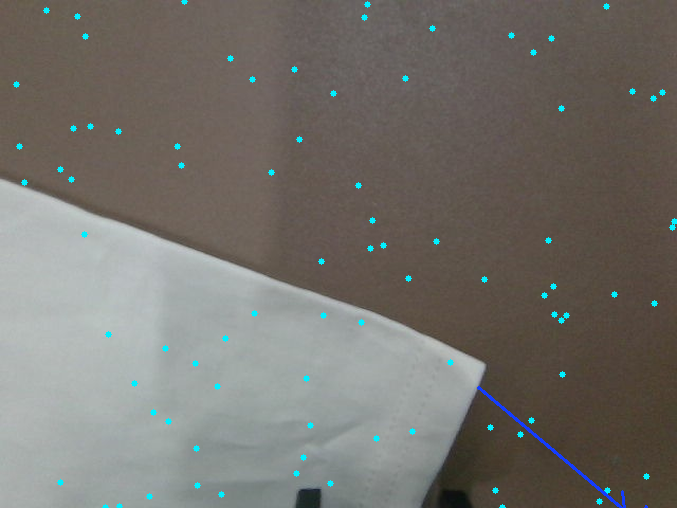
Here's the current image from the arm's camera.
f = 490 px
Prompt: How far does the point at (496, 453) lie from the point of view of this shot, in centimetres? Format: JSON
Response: {"answer_cm": 15.0}

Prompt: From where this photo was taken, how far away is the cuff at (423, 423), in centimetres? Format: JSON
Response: {"answer_cm": 14.6}

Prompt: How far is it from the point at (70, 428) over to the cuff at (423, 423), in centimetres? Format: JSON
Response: {"answer_cm": 10.8}

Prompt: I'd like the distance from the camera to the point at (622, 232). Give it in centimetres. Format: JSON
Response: {"answer_cm": 14.5}

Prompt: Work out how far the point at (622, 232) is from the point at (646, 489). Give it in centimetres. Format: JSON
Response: {"answer_cm": 8.0}

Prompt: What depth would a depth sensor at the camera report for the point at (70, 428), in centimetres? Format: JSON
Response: {"answer_cm": 15.1}

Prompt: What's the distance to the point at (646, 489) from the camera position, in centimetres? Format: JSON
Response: {"answer_cm": 14.9}

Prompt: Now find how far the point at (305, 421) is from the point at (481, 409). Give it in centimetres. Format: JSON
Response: {"answer_cm": 5.4}

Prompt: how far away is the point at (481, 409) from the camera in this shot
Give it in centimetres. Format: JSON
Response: {"answer_cm": 15.0}

